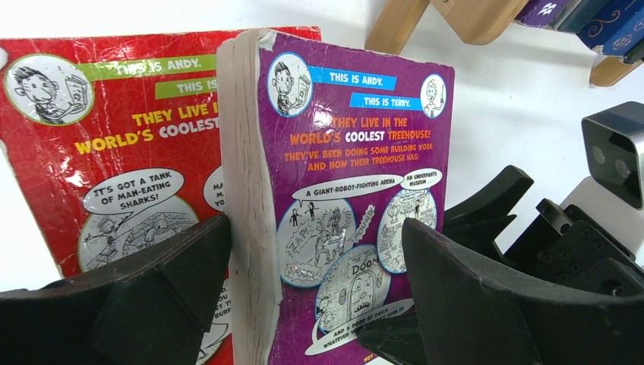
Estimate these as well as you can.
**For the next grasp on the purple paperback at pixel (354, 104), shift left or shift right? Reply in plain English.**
The purple paperback at pixel (354, 104)? right.

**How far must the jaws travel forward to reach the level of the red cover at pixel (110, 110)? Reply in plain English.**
Estimated 13 mm.

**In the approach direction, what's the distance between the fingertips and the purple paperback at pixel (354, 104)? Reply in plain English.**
Still 32 mm.

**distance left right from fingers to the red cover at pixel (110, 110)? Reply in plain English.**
Approximately 73 mm to the left.

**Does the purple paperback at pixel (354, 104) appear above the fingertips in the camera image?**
Yes.

